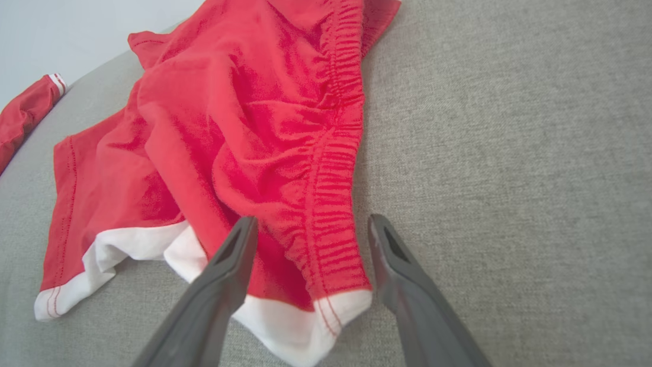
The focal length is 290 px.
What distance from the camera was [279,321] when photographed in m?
0.11

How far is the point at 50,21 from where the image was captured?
0.64m

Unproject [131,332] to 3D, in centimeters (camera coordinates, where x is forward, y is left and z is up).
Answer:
(16.1, 11.6, -8.8)

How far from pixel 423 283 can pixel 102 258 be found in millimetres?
188

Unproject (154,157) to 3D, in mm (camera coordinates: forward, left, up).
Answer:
(172, 101, 15)

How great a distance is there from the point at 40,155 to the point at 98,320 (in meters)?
0.29

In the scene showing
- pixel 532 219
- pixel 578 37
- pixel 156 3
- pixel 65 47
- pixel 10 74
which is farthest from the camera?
pixel 10 74

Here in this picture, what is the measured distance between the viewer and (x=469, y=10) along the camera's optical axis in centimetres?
16.6

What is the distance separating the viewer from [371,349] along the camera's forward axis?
0.11 meters

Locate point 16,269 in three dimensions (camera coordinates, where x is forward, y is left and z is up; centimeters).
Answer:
(24.7, 28.8, -7.8)

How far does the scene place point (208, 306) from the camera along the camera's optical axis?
7.0cm

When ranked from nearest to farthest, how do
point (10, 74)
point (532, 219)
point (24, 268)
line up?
point (532, 219)
point (24, 268)
point (10, 74)

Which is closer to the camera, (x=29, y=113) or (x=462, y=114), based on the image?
(x=462, y=114)

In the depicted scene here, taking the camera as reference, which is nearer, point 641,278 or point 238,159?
point 641,278

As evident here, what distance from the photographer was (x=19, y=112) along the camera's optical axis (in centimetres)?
43.7

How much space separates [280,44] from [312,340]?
17.1 cm

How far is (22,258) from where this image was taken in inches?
9.85

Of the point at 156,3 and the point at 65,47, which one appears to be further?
the point at 65,47

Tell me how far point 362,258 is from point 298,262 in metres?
0.03

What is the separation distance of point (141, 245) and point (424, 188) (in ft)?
0.48

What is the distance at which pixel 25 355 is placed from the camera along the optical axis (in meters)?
0.20

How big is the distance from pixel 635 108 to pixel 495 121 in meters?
0.05

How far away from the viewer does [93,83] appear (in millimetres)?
410
